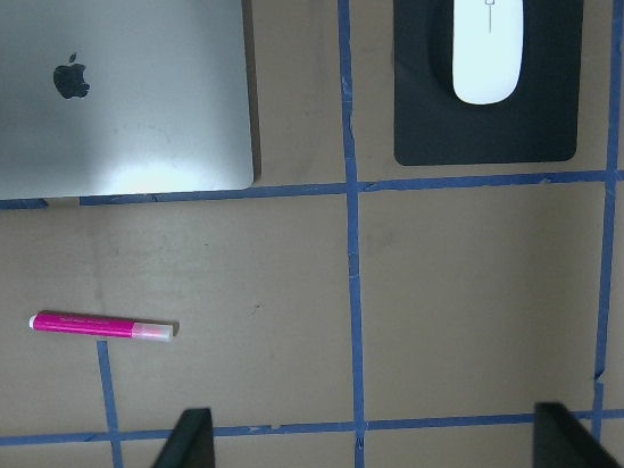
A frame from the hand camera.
The spot at <25, 9> and the spot at <27, 394>: which is further from the camera?
Answer: The spot at <27, 394>
Straight-line distance, the spot at <489, 456> to the spot at <25, 9>?
Answer: 60 cm
please estimate depth for the spot at <508, 160>
Answer: 47 cm
Estimate the distance from the camera to the spot at <60, 63>.
Answer: 46 cm
For this image, determine the depth of the spot at <43, 280>.
Answer: 51 cm
